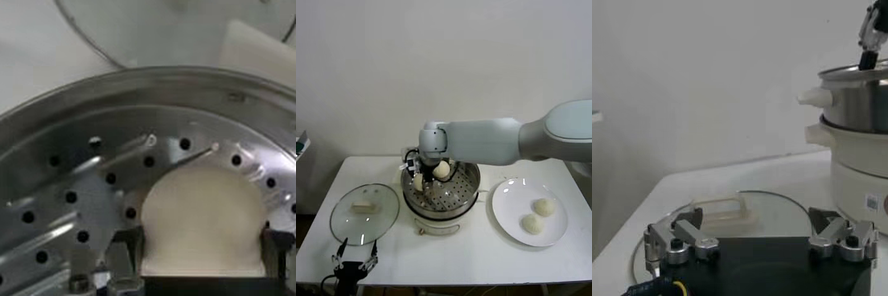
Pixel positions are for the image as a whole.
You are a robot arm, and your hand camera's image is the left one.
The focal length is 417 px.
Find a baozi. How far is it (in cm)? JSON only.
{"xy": [202, 215], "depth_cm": 21.3}
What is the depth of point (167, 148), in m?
0.249
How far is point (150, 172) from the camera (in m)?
0.246
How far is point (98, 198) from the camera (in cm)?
24.3
